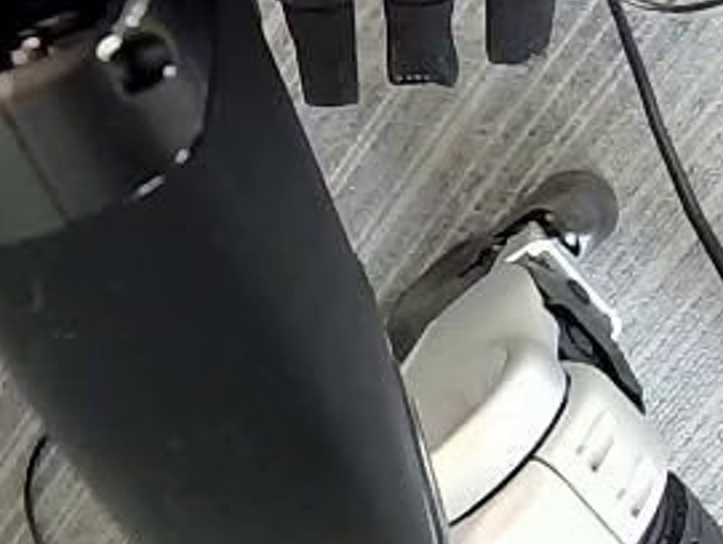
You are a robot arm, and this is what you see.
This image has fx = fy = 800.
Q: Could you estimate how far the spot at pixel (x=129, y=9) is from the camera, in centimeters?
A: 6.2 cm
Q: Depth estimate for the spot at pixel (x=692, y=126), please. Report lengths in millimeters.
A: 556 mm
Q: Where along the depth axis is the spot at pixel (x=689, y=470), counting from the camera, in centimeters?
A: 60.6 cm
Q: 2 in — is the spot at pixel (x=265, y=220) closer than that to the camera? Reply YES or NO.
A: NO
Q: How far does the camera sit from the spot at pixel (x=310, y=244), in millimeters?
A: 86 mm
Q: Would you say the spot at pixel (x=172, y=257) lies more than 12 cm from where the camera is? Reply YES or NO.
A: NO
